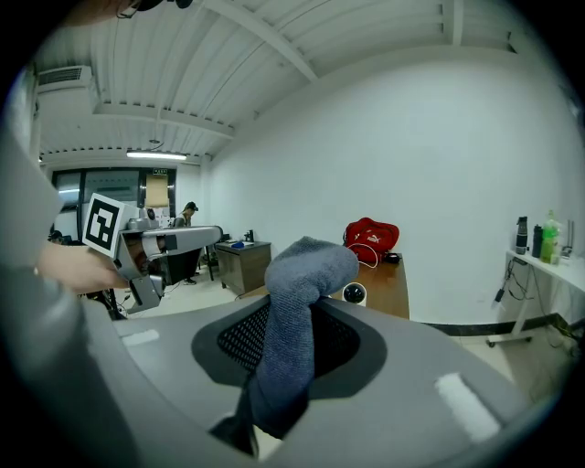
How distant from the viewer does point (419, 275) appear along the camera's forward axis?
2.756ft

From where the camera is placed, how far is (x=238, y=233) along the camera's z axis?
2.362m

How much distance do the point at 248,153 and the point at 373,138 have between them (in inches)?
73.26

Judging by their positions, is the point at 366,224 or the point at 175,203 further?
the point at 175,203

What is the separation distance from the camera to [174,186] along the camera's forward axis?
291.9 centimetres

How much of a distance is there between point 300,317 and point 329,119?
5.407 feet

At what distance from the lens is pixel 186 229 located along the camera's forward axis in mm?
143

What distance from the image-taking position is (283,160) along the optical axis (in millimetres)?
1596

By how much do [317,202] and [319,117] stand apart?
93.8 centimetres

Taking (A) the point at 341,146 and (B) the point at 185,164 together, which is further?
(B) the point at 185,164

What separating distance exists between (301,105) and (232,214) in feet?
6.714

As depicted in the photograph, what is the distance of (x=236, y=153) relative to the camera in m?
2.290

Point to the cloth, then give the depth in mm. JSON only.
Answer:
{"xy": [297, 301], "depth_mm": 77}

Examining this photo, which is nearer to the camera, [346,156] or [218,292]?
[346,156]

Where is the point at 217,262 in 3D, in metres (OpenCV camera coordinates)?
(-1.460, 0.636, 2.419)

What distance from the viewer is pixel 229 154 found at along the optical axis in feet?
8.027

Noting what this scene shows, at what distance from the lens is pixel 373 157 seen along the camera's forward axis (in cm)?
98.8

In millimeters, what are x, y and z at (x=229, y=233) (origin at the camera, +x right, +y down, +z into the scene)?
(-1236, 77, 2554)
